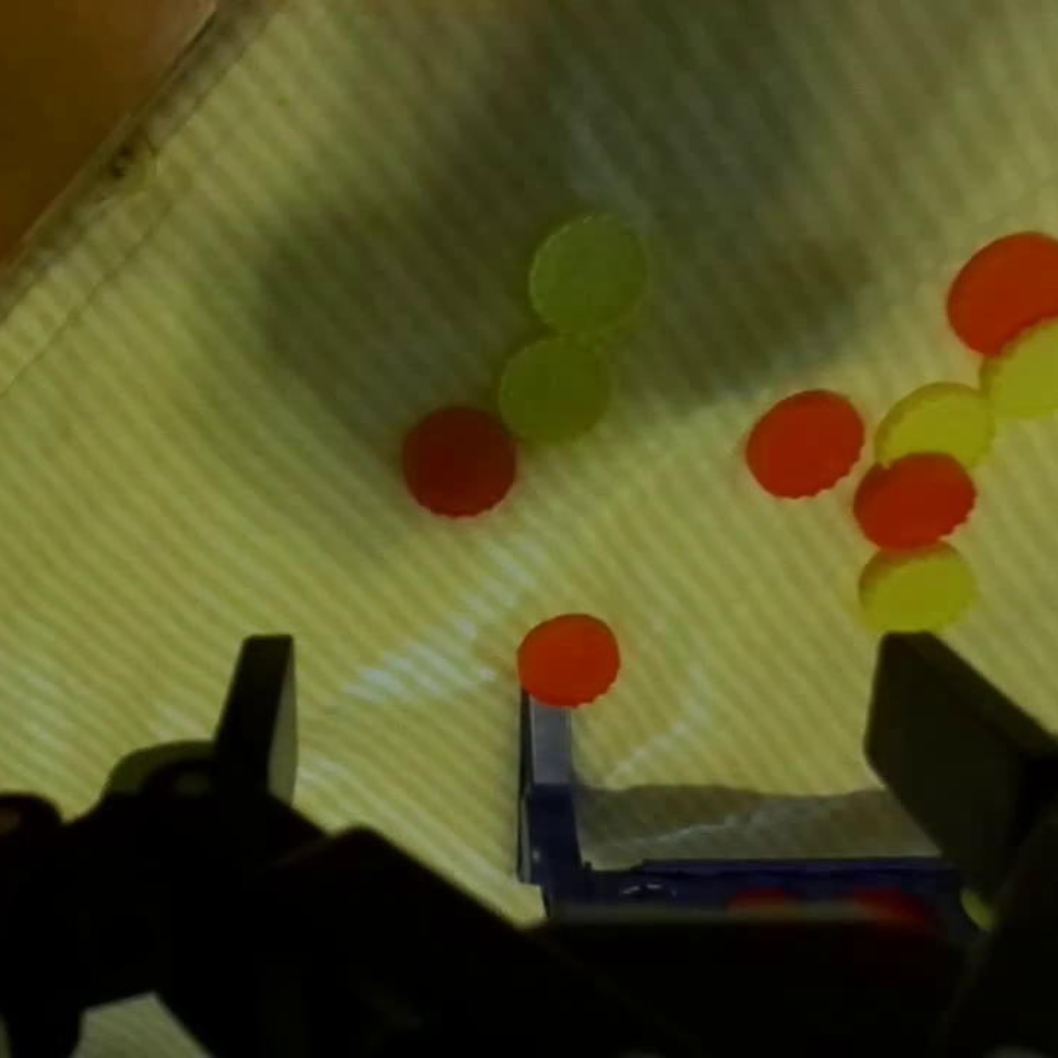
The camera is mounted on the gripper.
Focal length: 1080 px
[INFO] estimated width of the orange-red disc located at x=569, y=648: 1.2 inches.
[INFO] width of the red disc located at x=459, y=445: 1.2 inches.
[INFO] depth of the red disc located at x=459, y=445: 11.7 inches.
